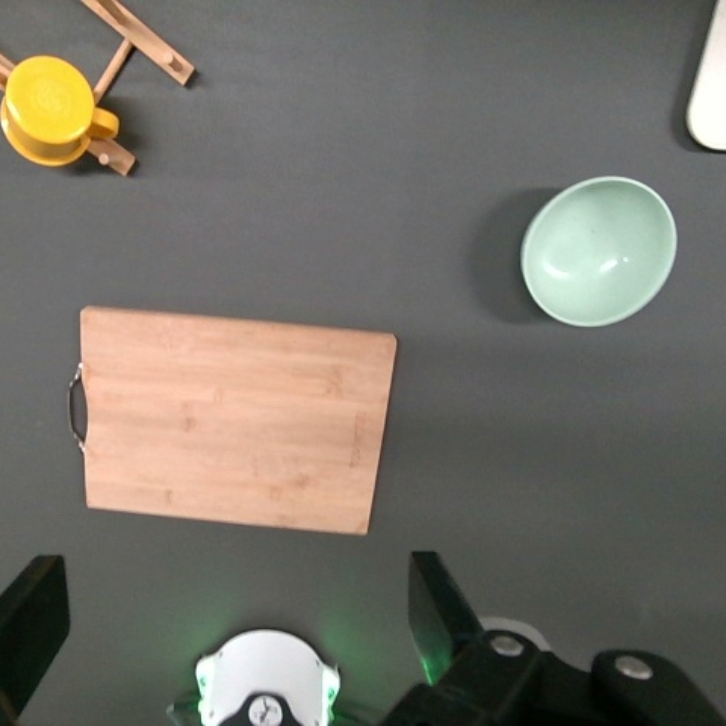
In reality, the cutting board located at <247, 422> is 32.4 centimeters wide.
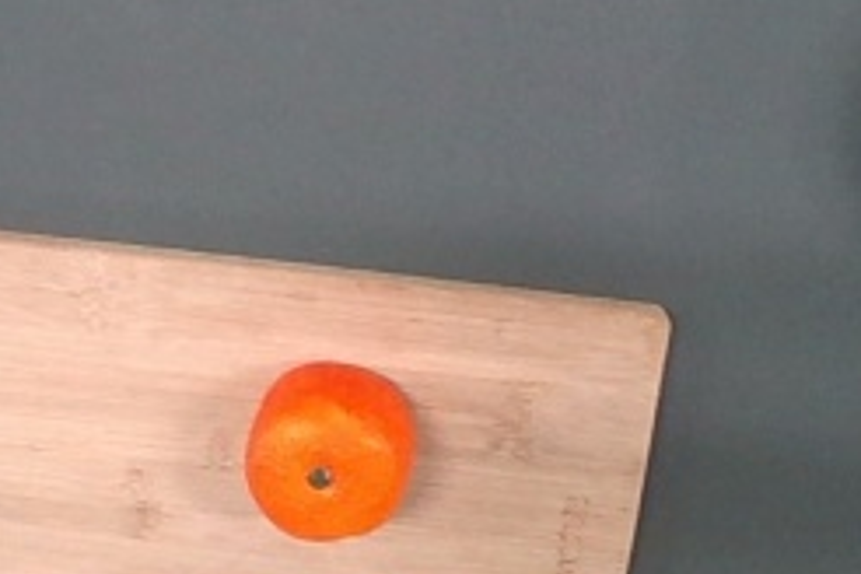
In reality, the orange is 6.6 centimeters wide.
